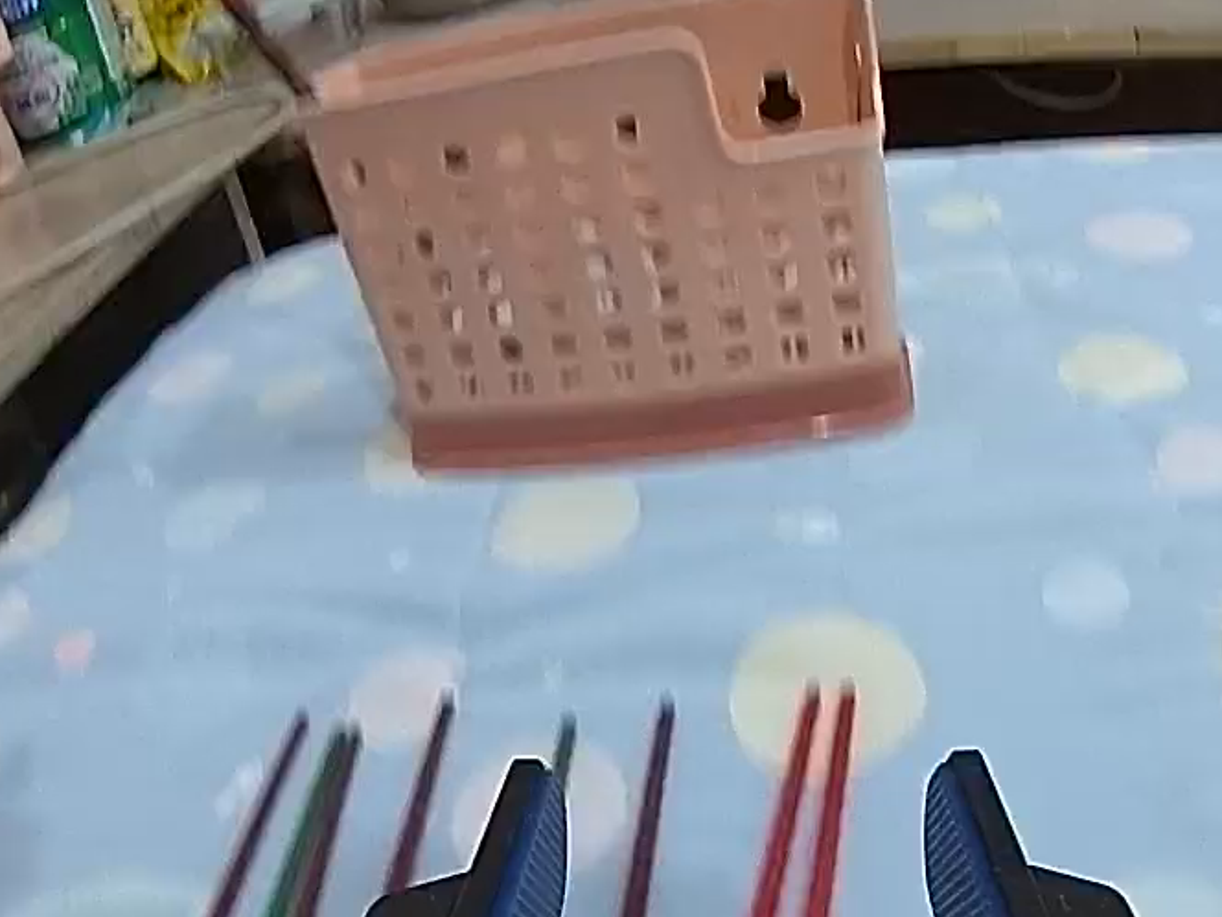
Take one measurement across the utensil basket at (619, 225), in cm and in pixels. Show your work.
Actual size: about 16.0 cm
Edges: (582, 7), (636, 455)
Size in the image = sqrt((636 - 582)^2 + (455 - 7)^2) = 451 px
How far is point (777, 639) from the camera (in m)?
0.319
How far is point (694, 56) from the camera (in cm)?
31.2
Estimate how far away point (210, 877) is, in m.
0.280
